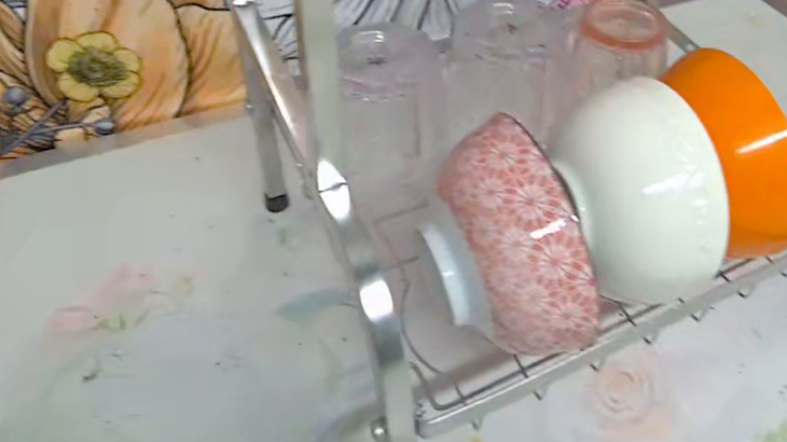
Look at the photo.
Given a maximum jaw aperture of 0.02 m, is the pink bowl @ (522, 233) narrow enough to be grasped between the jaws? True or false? False.
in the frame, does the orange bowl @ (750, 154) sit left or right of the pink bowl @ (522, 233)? right
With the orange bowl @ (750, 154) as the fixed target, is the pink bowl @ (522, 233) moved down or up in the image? up
